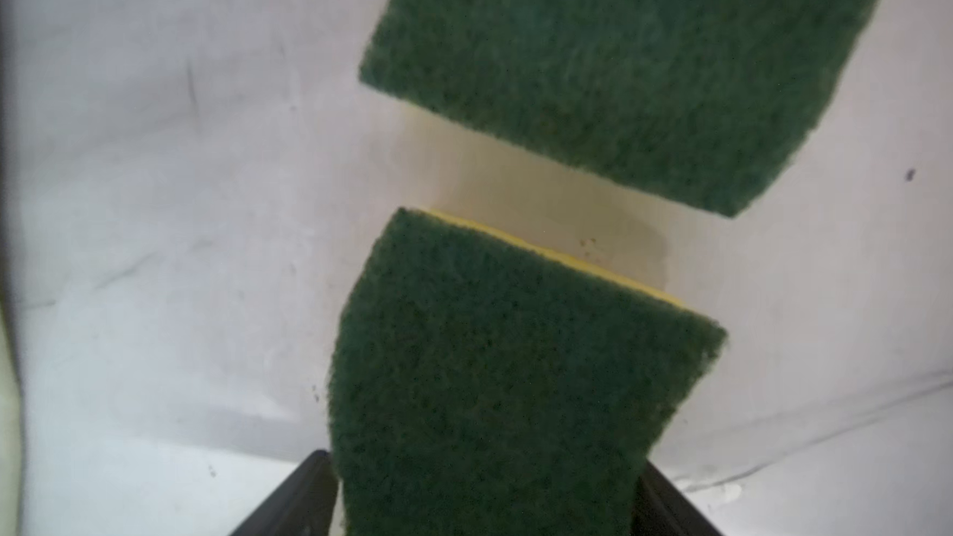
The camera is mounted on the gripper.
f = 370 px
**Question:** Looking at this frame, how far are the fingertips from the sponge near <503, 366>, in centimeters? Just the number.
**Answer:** 4

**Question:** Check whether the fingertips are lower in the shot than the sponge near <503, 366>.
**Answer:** yes

